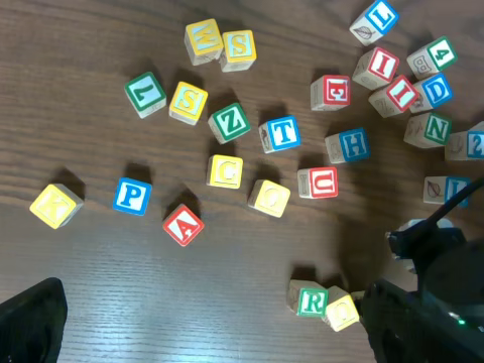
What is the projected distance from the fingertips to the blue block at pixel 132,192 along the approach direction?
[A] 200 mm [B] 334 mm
A
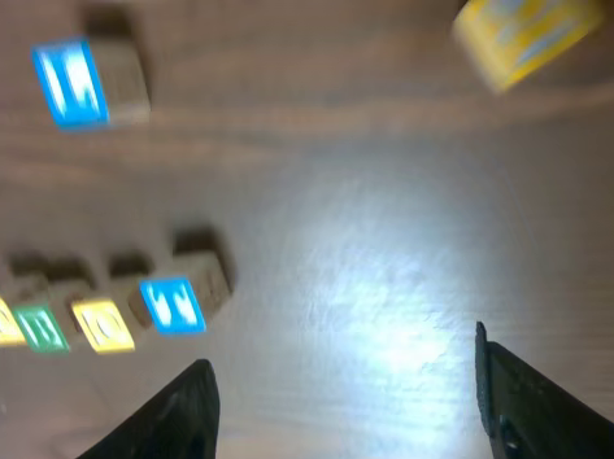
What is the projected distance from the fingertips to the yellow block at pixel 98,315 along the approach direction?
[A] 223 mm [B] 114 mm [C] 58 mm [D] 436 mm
B
